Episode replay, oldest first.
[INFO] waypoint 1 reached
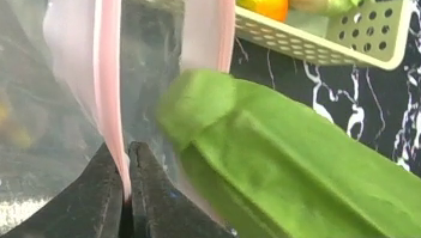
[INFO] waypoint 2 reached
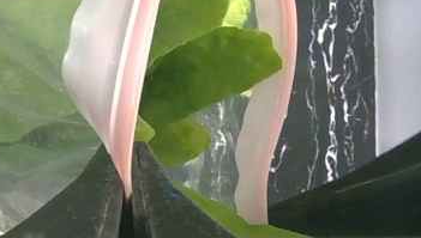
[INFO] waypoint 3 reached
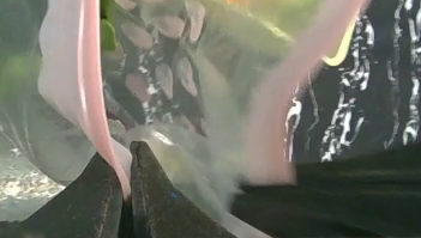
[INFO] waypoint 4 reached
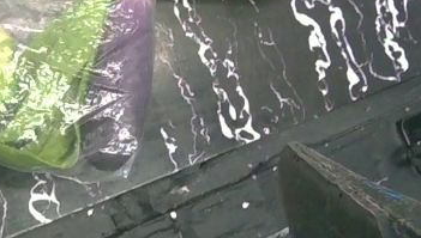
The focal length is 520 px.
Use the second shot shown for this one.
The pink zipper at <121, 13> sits 110 mm from the camera.
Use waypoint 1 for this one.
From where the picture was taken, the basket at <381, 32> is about 468 mm away.
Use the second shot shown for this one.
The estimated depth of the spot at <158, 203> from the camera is 96 mm.
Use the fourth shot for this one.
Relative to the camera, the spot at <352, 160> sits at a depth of 607 mm.
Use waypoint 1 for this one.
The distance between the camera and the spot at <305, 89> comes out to 512 mm.
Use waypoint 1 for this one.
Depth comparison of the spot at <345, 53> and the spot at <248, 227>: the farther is the spot at <345, 53>.
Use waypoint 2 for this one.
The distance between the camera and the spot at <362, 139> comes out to 810 mm.
